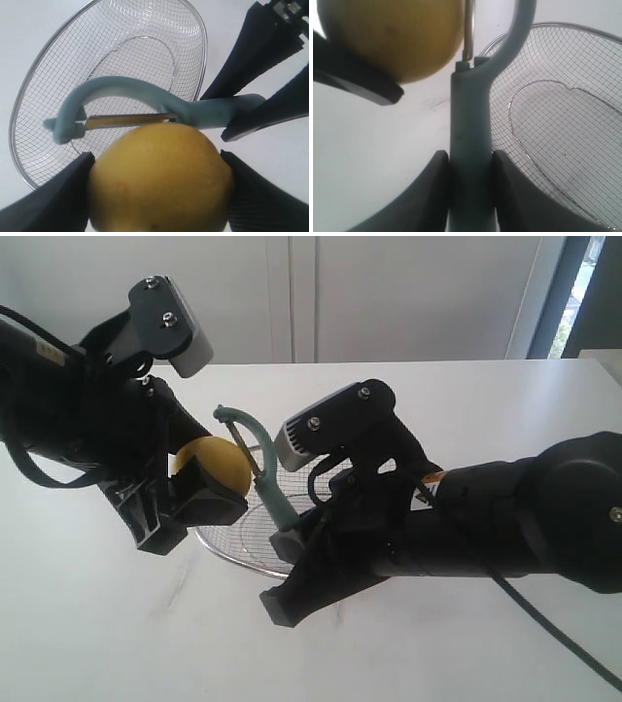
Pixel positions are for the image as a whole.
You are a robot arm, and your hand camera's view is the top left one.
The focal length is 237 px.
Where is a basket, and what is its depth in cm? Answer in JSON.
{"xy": [145, 29], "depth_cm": 37.6}
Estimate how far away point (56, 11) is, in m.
0.43
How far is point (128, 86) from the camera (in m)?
0.13
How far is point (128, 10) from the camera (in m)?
0.36
